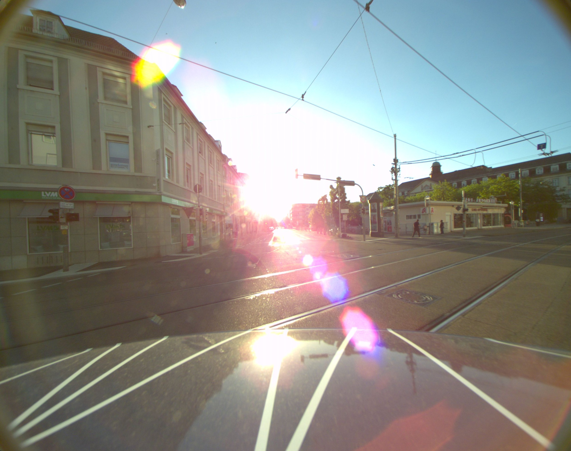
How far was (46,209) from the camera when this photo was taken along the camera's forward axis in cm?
965

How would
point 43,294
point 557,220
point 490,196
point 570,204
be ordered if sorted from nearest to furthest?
point 43,294, point 490,196, point 557,220, point 570,204

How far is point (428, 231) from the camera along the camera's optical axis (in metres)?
24.0

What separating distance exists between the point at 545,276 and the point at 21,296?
15160 millimetres

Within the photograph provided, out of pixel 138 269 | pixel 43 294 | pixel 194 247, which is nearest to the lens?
pixel 43 294

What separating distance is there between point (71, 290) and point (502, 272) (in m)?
13.6

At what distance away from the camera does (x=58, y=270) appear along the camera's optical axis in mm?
9279

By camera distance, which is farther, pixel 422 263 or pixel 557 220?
pixel 557 220

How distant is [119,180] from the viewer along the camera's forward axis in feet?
36.4

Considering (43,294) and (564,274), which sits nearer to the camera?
(43,294)

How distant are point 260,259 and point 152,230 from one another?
22.1 ft

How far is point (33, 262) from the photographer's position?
9.61 m

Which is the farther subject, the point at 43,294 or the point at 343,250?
the point at 343,250

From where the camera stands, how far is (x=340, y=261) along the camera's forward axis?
9.27 m

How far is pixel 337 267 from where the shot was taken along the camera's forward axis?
26.1ft

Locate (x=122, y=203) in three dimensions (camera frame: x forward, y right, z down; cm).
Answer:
(1101, -902, -131)

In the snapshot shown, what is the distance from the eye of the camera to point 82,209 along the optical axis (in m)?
10.4

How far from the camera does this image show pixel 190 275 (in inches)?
300

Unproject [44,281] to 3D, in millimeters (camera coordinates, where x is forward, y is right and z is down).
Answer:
(7562, -9126, 2021)

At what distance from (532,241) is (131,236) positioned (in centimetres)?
2886

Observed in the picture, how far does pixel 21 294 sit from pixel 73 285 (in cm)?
107

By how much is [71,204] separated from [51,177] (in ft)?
4.97

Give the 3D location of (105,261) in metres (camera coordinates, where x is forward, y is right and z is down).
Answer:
(10.78, -9.76, 1.81)
